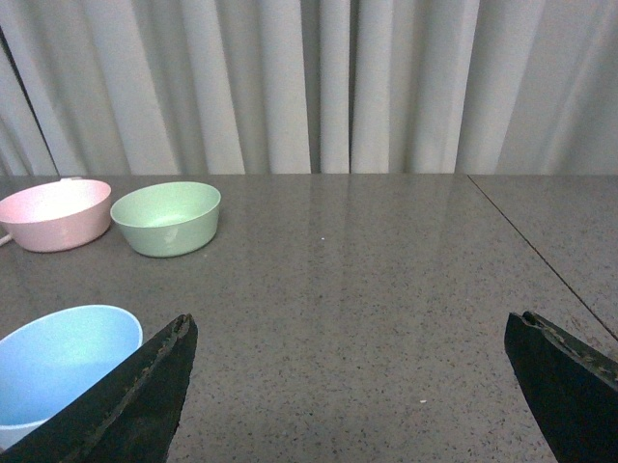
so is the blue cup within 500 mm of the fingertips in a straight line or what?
Yes
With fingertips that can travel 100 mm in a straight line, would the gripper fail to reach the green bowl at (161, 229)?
Yes
